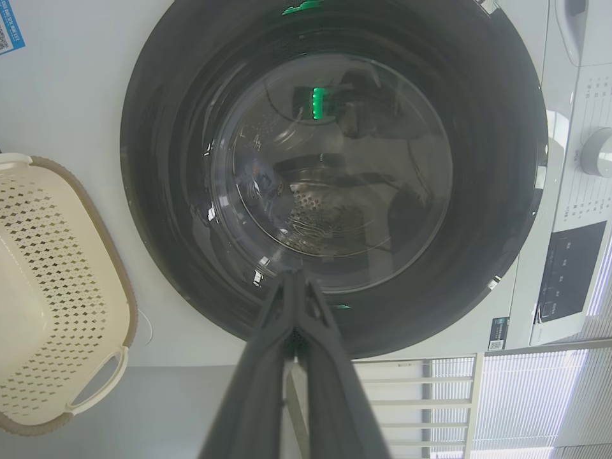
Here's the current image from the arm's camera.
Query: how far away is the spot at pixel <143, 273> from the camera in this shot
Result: 0.455 m
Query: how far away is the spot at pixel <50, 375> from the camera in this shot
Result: 0.386 m
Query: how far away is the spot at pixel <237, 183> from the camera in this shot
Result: 0.384 m
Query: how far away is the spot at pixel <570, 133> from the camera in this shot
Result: 0.318 m
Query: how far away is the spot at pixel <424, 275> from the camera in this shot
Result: 0.377 m
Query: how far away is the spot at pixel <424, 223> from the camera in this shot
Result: 0.367 m
